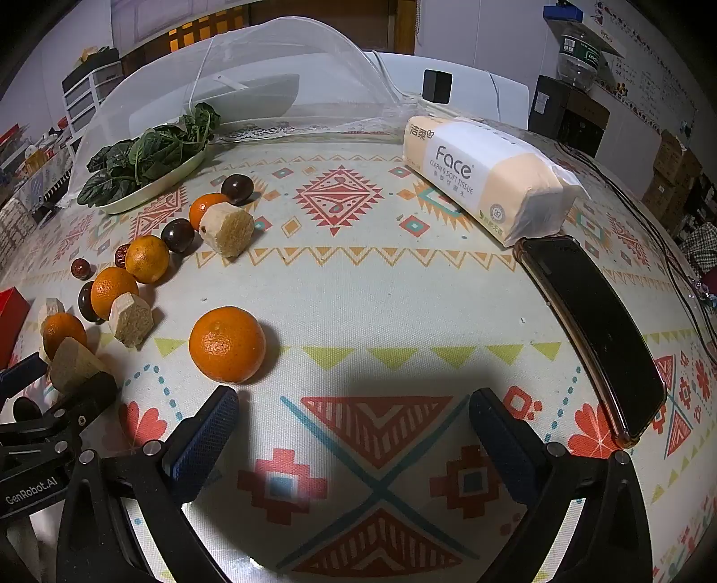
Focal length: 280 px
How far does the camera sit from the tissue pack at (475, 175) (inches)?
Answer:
approx. 6.4 inches
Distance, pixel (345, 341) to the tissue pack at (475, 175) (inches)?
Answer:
approx. 5.7 inches
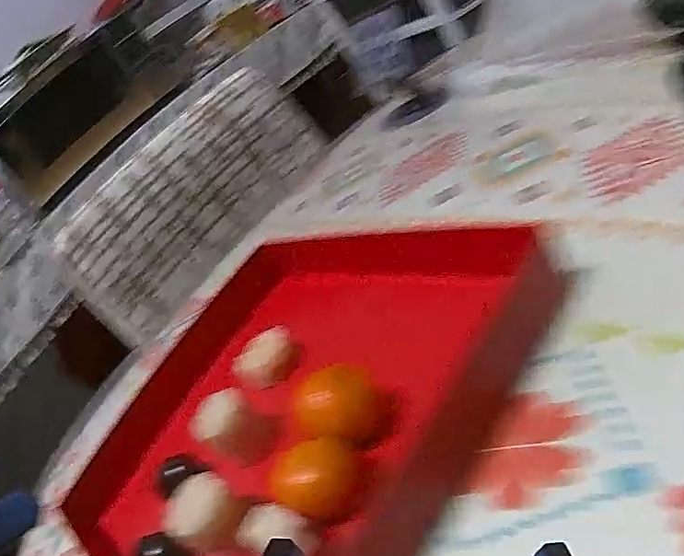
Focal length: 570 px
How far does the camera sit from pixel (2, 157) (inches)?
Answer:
approx. 45.0 inches
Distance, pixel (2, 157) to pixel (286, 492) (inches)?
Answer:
approx. 50.4 inches
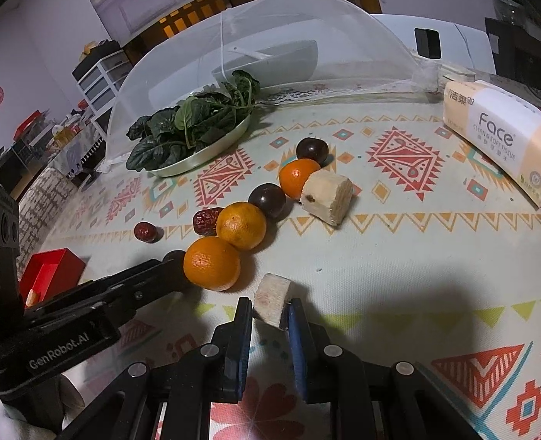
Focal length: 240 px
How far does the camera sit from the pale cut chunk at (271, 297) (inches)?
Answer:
approx. 4.4 inches
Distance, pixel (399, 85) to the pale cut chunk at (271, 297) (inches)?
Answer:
approx. 11.5 inches
